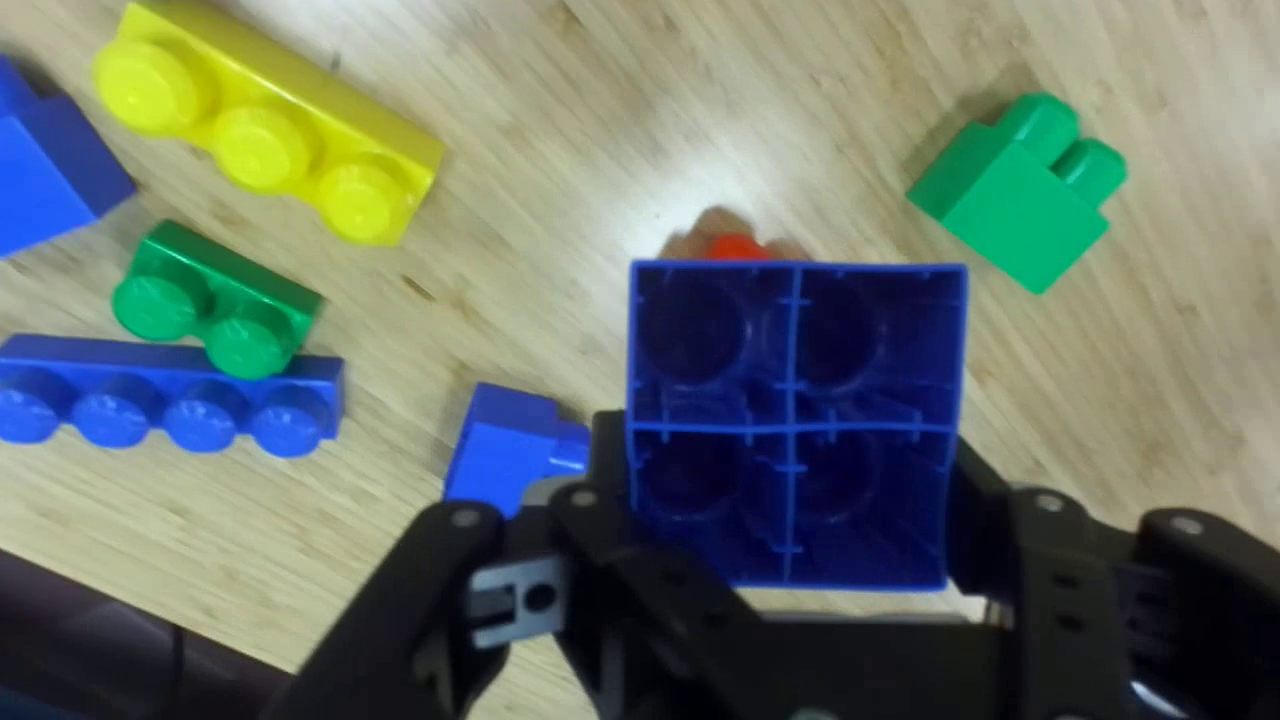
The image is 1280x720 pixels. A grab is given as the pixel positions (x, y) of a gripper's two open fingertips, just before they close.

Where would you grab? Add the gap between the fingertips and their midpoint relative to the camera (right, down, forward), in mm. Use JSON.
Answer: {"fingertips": [[956, 267], [1084, 97]], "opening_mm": 79, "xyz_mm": [157, -73, 305]}

